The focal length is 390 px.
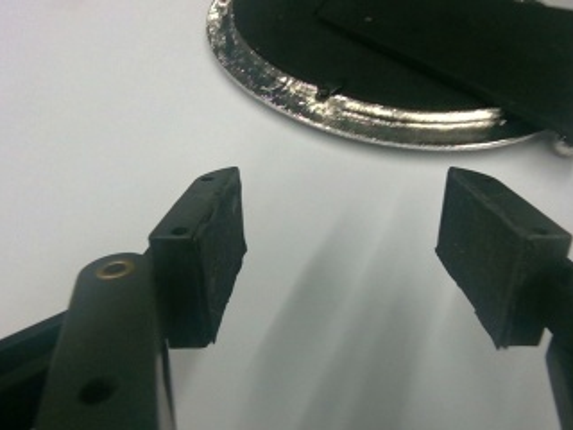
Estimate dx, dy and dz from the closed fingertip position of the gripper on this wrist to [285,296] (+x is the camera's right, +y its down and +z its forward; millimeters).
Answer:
(-14, 31, 18)

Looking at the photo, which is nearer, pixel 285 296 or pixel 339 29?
pixel 285 296

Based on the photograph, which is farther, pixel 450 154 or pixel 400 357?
pixel 450 154

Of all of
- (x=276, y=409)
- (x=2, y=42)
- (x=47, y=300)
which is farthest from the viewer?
(x=2, y=42)

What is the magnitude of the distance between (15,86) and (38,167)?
0.189 ft

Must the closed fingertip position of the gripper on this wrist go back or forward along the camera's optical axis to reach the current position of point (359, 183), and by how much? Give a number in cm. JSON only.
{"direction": "forward", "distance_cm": 3.5}

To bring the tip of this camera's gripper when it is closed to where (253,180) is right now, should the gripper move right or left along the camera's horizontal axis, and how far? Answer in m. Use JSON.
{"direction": "left", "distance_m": 0.026}

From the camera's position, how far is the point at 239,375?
0.115m

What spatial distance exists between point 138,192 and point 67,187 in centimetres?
3.0

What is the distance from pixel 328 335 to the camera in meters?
0.117

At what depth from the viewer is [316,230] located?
13.5 centimetres

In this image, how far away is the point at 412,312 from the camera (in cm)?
11.6

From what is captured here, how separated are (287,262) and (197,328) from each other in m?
0.058

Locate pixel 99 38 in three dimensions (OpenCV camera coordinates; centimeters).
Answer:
(-9.5, -9.1, 20.7)

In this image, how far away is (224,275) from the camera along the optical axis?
8.6 centimetres

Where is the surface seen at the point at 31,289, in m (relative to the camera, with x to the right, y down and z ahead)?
(-0.086, 0.025, 0.138)

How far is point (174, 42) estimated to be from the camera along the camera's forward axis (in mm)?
198

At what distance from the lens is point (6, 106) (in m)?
0.188

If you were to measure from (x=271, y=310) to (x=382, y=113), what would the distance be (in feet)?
0.276

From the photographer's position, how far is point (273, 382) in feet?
0.369

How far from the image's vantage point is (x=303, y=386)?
0.363ft

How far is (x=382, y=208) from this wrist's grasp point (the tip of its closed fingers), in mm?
35

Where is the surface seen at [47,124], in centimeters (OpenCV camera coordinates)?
(-10.4, -4.0, 17.8)

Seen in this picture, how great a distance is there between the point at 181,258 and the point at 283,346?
58 mm

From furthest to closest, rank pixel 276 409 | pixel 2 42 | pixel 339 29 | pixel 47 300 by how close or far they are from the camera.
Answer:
1. pixel 2 42
2. pixel 339 29
3. pixel 47 300
4. pixel 276 409

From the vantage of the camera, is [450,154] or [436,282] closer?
[436,282]

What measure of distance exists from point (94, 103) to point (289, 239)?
0.379 ft
